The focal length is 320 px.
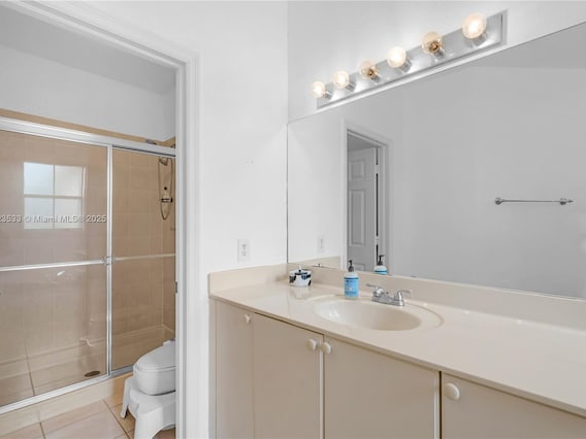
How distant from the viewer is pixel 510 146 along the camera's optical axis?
1169 millimetres

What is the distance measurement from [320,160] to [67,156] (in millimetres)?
1955

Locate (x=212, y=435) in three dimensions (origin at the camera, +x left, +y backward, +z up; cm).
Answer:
(40, -158, -106)

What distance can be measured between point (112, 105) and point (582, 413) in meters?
3.25

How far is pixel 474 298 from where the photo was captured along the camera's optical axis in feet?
4.02

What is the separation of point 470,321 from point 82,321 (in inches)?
108

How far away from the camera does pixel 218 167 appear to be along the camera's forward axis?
5.30ft

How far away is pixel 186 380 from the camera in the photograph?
152 cm

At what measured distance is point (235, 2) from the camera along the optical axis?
170 centimetres

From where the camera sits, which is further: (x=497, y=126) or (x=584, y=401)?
(x=497, y=126)

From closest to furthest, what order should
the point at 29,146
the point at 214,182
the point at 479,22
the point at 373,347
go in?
the point at 373,347
the point at 479,22
the point at 214,182
the point at 29,146

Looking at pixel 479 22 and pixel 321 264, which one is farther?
pixel 321 264

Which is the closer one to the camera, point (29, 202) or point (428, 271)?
point (428, 271)

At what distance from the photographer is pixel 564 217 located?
1062 millimetres

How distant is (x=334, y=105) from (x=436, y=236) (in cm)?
88

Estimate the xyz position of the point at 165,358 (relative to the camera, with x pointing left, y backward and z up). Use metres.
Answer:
(0.74, -1.89, -0.81)

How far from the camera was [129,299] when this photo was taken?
282 cm

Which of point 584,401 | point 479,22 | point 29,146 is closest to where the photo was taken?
point 584,401

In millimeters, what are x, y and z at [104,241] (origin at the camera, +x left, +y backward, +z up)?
(1533, -2653, -182)

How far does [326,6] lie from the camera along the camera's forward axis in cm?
176

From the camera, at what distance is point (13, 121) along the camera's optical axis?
7.16 ft

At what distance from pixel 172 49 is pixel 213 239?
0.89 m

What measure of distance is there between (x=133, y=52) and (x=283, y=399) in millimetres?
1583
